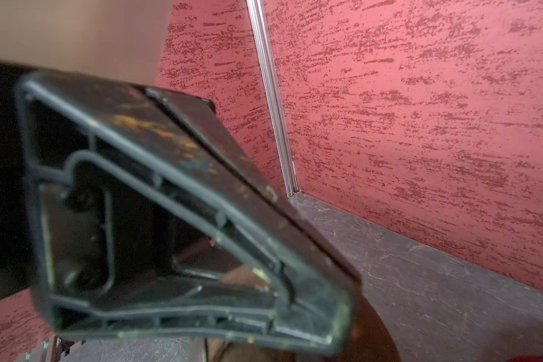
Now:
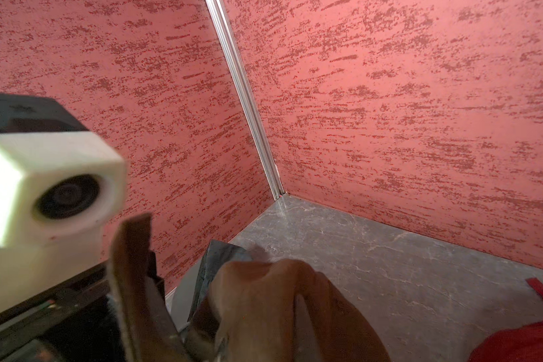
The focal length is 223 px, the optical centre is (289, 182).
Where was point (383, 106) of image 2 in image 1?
[414, 113]
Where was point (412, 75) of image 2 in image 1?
[450, 84]
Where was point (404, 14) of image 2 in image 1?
[450, 20]
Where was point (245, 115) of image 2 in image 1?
[268, 109]
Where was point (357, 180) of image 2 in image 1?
[376, 186]
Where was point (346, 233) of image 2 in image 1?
[360, 238]
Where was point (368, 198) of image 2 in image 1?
[385, 205]
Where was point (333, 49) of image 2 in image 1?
[369, 50]
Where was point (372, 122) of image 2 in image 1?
[401, 129]
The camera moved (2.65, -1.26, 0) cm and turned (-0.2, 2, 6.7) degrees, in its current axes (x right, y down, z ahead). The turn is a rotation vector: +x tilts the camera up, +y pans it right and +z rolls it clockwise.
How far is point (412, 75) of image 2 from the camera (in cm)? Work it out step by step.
Same point in image 1: (450, 84)
Lens distortion: small, but non-square pixels can throw off triangulation
Depth ~ 38.3 cm
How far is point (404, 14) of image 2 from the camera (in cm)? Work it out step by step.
Same point in image 1: (450, 20)
Lens distortion: small, but non-square pixels can throw off triangulation
Depth ~ 34.9 cm
